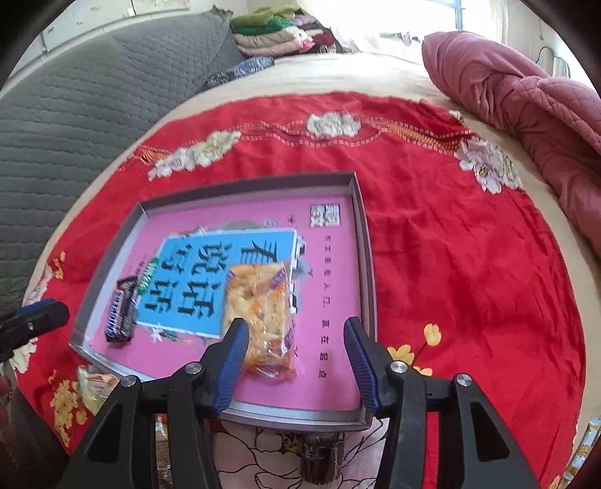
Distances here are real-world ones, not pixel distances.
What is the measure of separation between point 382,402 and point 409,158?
0.289 meters

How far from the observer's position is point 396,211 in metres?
0.209

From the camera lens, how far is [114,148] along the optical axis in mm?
544

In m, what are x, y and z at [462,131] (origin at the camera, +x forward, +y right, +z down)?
(0.241, 0.249, -0.200)

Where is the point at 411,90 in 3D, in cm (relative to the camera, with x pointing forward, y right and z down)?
(46.9, 32.8, -49.9)

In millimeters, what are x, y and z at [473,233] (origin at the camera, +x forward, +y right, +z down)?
(188, 183, -31)

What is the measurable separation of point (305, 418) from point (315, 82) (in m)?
0.785

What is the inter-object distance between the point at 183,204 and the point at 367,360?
0.934 feet

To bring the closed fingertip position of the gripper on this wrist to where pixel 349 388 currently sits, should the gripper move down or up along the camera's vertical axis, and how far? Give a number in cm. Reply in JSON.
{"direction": "down", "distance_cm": 4.6}

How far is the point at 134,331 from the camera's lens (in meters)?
0.183

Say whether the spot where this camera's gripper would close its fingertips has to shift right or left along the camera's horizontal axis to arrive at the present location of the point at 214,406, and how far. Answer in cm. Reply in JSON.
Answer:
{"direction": "left", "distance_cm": 2.8}

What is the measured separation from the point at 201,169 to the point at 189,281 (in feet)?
0.700

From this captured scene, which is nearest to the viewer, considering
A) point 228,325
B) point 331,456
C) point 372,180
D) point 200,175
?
point 331,456

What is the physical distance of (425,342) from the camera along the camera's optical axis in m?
0.146

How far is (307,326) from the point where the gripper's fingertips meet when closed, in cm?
4.0

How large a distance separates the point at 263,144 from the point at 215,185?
12.6 centimetres

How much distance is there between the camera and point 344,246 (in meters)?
0.204

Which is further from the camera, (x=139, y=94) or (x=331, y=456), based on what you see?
(x=139, y=94)

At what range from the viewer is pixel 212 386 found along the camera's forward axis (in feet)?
0.226

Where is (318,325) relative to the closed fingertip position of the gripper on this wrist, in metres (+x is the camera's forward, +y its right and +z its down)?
(0.036, 0.014, 0.010)

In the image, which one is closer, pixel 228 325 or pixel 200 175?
pixel 228 325

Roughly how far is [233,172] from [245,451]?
32.3 cm

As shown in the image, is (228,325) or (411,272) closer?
(228,325)

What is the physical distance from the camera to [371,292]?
5.75 inches

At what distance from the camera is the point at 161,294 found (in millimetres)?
205

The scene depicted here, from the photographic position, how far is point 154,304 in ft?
0.652

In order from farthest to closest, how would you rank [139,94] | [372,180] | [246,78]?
[246,78] → [139,94] → [372,180]
